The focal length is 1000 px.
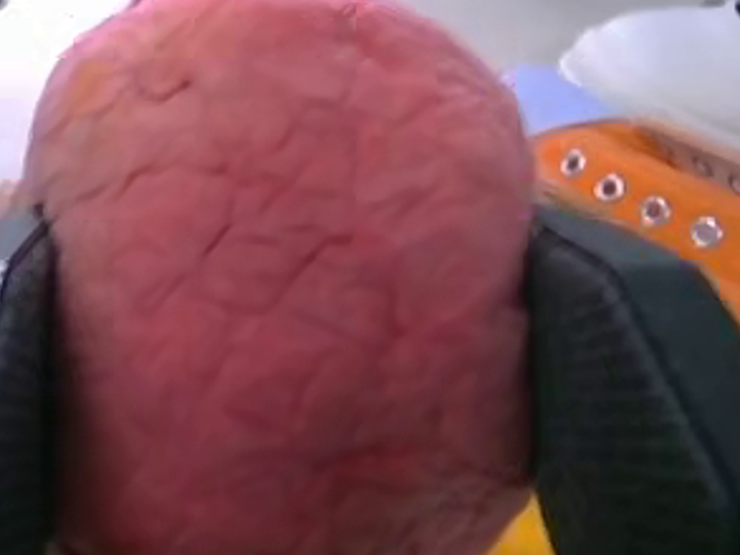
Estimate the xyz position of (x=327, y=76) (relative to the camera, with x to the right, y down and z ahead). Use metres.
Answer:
(-0.004, -0.017, 0.085)

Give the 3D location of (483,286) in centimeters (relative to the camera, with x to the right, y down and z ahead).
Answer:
(0.9, 0.1, 8.6)

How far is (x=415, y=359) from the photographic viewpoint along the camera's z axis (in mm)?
82

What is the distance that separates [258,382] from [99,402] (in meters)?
0.014

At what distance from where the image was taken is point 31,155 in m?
0.091

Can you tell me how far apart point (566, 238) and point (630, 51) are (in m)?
0.444

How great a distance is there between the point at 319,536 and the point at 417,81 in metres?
0.039

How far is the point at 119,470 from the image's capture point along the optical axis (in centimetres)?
8.0

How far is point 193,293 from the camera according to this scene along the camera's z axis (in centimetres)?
7.9

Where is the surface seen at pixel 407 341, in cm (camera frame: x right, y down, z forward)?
(0.3, 0.5, 8.2)

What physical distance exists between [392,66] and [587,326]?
27 millimetres

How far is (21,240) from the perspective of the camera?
0.257 feet

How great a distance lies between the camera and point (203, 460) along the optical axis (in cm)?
7.8

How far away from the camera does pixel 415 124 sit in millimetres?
86

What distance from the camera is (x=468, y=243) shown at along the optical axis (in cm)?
8.5

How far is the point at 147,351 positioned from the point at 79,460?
12 millimetres

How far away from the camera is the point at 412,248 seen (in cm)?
8.2
